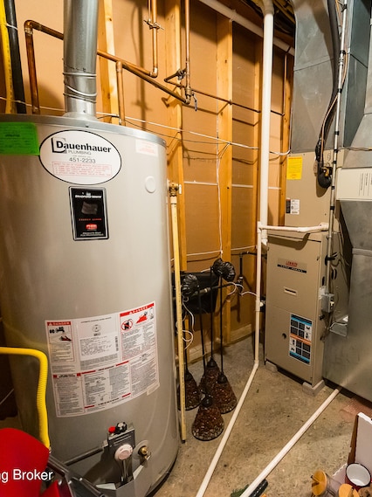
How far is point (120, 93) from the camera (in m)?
1.47
